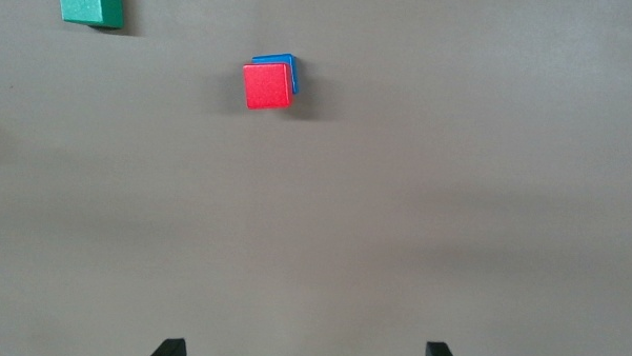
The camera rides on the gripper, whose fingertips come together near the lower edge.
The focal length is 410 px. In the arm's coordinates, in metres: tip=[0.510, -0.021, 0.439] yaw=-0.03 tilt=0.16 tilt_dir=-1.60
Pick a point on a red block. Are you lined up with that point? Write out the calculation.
Red block: pixel (267, 86)
Where the gripper would land: (326, 162)
Offset right in the picture ≈ -0.064 m
Offset up in the picture ≈ 0.105 m
Picture right, in the arm's axes = (cos(yaw), sin(yaw)) = (cos(-0.03), sin(-0.03)) = (1.000, -0.030)
Picture up, in the arm's axes = (-sin(yaw), cos(yaw)) = (0.030, 1.000)
Move = offset right × picture right + offset up × picture up = -0.064 × (1.000, -0.030) + 0.105 × (0.030, 1.000) = (-0.061, 0.107) m
Goal = tip + move = (0.510, -0.021) + (-0.061, 0.107) = (0.449, 0.086) m
Length of the move = √((-0.061)² + 0.107²) = 0.123 m
Lined up (within 0.02 m)? 0.123 ≥ 0.02, so no
